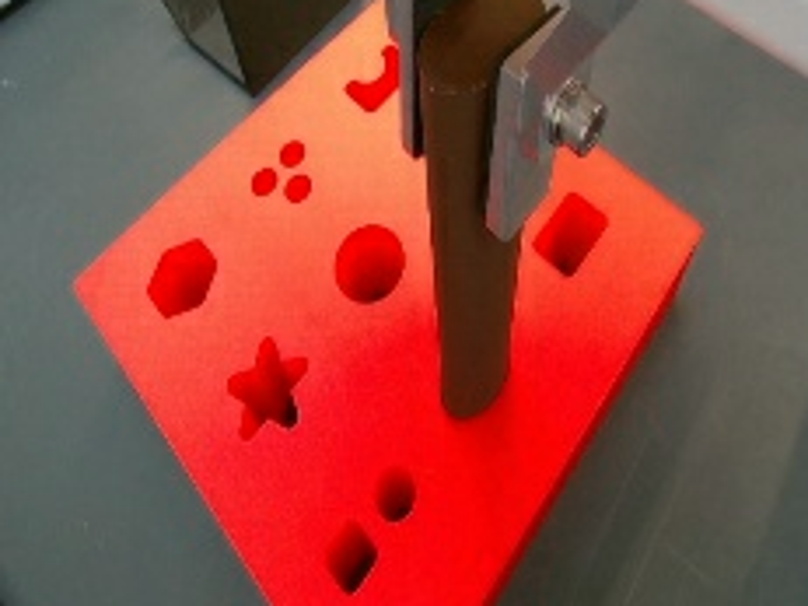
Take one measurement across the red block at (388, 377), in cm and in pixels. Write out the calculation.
True span ≈ 23.7 cm
Endpoints: (140, 217), (557, 487)
Span in the image = √((557 − 140)² + (487 − 217)²) = 497 px
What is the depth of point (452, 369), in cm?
20.9
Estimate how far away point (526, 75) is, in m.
0.108
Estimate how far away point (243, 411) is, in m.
0.245
